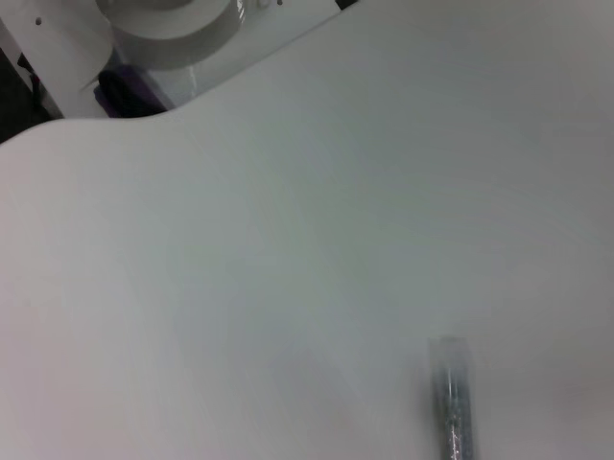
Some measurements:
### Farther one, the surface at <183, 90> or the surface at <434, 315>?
the surface at <183, 90>

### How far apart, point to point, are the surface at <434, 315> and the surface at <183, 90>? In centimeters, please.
approximately 58.6 cm

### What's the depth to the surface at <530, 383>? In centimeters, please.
approximately 27.0 cm

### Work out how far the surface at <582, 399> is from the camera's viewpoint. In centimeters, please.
approximately 27.3 cm

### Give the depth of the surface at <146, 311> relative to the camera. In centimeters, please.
approximately 25.3 cm

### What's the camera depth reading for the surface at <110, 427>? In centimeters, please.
approximately 24.6 cm

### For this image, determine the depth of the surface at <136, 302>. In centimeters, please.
approximately 25.3 cm

